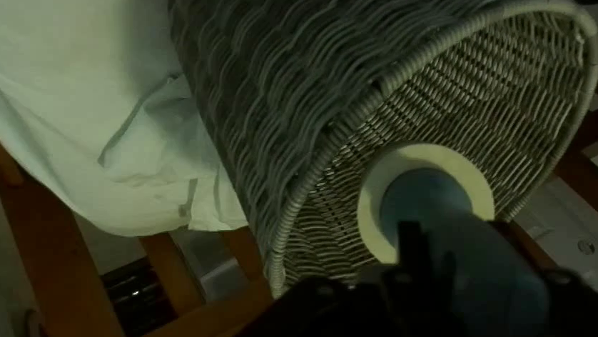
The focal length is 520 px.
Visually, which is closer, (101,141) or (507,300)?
(507,300)

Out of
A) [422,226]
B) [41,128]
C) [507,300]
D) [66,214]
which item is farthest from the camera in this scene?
[66,214]

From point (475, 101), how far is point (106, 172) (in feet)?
1.197

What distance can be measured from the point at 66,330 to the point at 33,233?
160mm

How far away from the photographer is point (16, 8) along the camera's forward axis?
428 mm

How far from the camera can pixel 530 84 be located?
39.9 cm

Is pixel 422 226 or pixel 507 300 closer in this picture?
pixel 507 300

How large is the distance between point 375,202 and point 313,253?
253mm

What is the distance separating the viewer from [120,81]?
1.630 ft

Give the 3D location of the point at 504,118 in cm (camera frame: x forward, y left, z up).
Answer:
(44.2, -17.9, 4.4)

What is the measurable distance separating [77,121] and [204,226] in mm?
212

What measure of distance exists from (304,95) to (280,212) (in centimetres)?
6.0

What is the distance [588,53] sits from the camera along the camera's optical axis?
32.8cm

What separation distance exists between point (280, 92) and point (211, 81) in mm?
86

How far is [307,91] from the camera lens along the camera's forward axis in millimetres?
265

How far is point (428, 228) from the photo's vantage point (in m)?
0.160

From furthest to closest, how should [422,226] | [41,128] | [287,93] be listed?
[41,128], [287,93], [422,226]

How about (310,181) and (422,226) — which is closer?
(422,226)

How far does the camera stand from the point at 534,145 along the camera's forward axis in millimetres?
429

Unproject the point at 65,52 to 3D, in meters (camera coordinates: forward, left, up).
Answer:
(0.462, 0.191, 0.095)

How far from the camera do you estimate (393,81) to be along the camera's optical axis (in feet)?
0.782

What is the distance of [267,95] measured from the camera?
28.6 centimetres

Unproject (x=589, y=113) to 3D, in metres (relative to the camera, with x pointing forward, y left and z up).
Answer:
(0.970, -0.564, 0.108)
